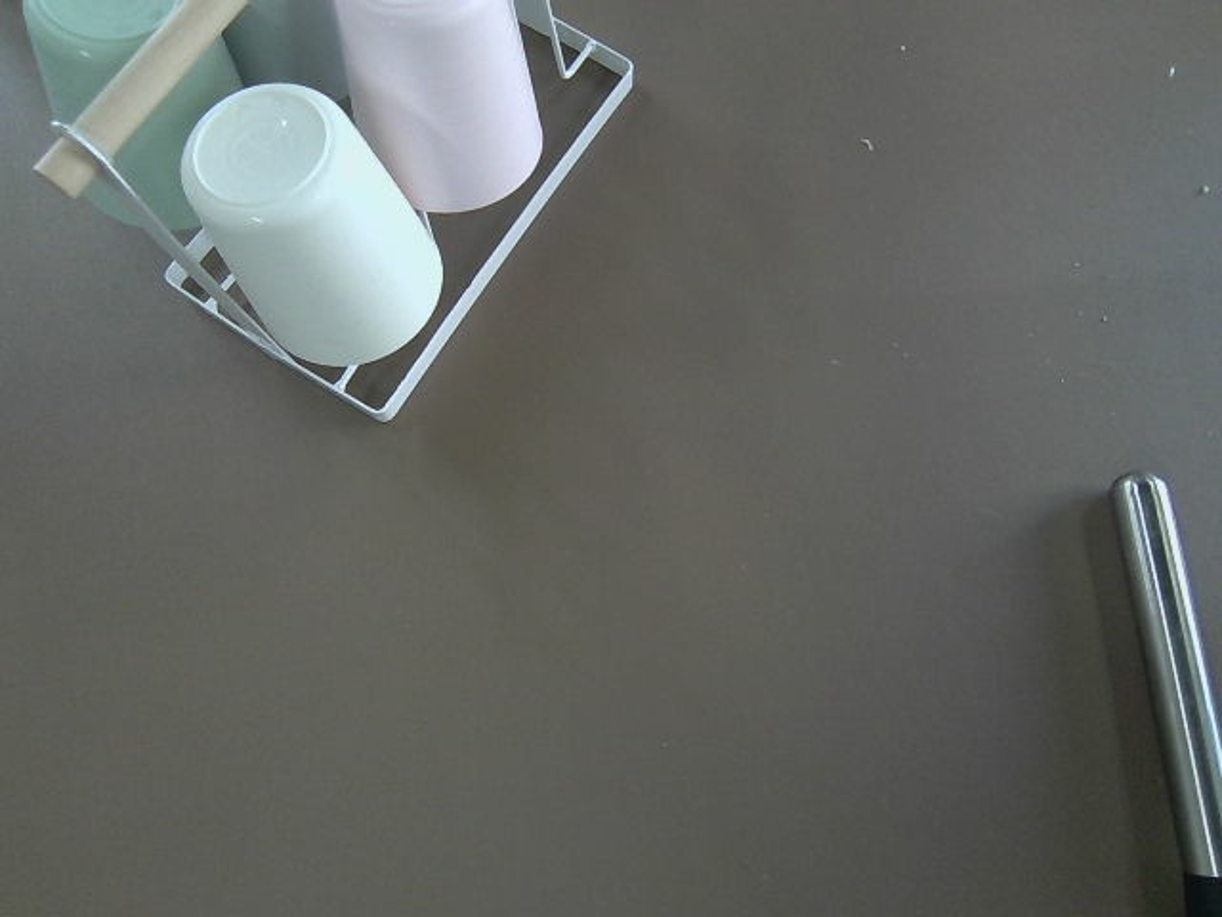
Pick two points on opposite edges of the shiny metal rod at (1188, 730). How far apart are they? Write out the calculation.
Real size: about 17.3 cm
Opposite edges: (1140, 474), (1216, 878)
Size in pixels = sqrt((1216 - 1140)^2 + (878 - 474)^2) = 411 px
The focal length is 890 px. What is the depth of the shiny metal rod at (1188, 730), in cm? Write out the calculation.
Distance from the camera = focal length * real size / size in pixels = 890 * 17.3 / 411 = 37.5 cm
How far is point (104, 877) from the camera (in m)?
0.380
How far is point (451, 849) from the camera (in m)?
0.383
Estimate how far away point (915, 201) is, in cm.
46.1
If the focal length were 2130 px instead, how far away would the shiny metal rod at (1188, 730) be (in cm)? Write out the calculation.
Distance from the camera = focal length * real size / size in pixels = 2130 * 17.3 / 411 = 89.7 cm
